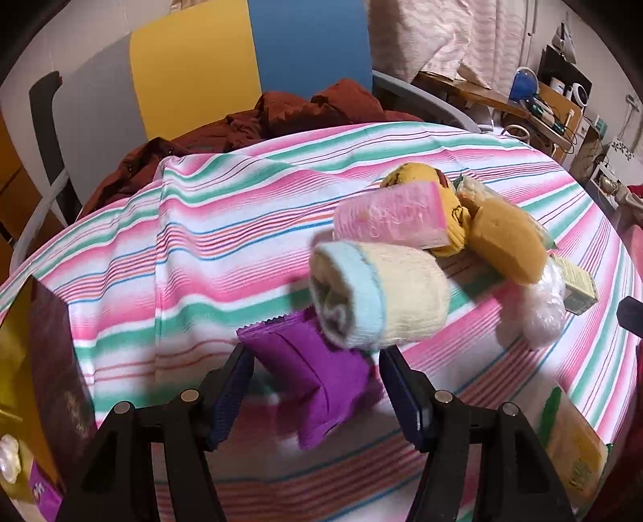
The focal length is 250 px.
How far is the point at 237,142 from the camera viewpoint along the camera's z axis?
479 millimetres

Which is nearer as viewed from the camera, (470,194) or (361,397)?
(361,397)

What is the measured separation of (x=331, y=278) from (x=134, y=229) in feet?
0.710

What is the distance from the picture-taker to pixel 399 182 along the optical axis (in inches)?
5.99

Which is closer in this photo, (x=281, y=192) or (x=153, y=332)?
(x=153, y=332)

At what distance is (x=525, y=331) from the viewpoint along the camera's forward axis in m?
0.136

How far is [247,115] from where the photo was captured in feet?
1.731

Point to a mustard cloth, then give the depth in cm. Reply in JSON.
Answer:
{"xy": [506, 240], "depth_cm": 12.1}

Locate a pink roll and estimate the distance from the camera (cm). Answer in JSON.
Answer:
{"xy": [392, 219], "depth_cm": 12.8}

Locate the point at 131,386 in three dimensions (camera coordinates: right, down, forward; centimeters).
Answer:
(-12.1, 6.9, 11.7)

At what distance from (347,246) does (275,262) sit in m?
0.076

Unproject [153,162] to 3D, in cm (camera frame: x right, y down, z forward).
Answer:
(-34.7, -25.2, 40.1)

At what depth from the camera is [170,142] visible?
388mm

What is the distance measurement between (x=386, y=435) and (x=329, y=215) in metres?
0.161

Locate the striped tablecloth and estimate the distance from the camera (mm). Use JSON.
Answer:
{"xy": [200, 240], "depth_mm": 182}

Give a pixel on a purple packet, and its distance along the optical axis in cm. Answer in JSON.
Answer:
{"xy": [314, 378], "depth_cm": 9.7}

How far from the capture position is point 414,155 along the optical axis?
0.814 ft

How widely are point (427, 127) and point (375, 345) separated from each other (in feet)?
1.090

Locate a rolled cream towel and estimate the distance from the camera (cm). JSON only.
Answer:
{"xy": [377, 292], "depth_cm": 9.6}

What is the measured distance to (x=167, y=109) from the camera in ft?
1.660

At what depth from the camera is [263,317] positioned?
0.490ft

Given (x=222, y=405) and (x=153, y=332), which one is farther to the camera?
(x=153, y=332)
